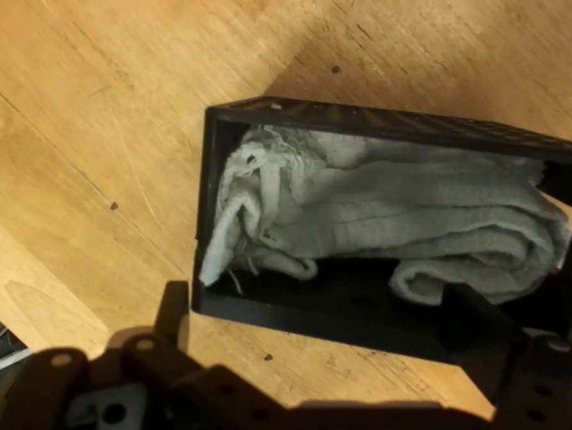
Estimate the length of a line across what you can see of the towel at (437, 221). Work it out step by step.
Actual span ≈ 13.2 cm
Edge pixels: (216, 203), (571, 233)
Apparent span = √((571 − 216)² + (233 − 203)²) = 356 px
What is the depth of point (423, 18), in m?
0.254
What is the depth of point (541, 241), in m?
0.170
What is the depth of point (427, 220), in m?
0.189
